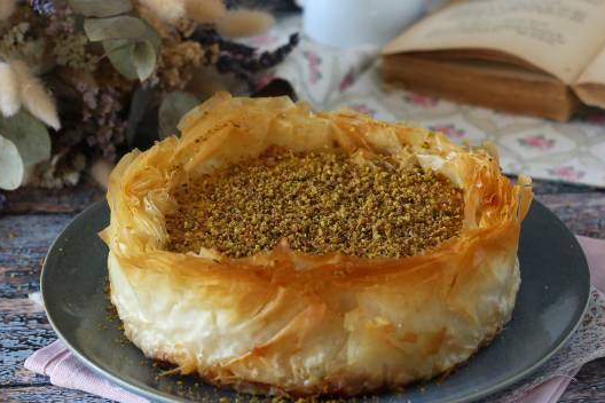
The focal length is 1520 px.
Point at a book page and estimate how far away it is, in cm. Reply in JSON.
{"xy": [527, 13], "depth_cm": 107.2}
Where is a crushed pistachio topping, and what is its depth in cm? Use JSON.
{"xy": [315, 206], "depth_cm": 75.8}
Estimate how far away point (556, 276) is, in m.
0.76
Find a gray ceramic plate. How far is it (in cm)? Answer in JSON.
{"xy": [468, 385], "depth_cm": 68.0}
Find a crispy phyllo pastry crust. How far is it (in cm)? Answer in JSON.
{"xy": [307, 278], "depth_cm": 67.6}
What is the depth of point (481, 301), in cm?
70.7
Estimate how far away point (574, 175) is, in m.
0.95
